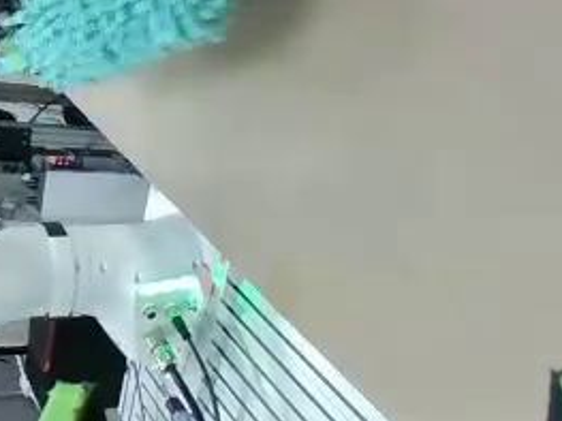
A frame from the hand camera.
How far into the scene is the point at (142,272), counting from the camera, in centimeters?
92
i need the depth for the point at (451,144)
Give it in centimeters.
43
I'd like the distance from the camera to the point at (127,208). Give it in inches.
102
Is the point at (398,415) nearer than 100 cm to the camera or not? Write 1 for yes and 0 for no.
1
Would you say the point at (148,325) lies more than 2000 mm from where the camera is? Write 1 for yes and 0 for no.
0
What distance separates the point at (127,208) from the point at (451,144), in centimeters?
224
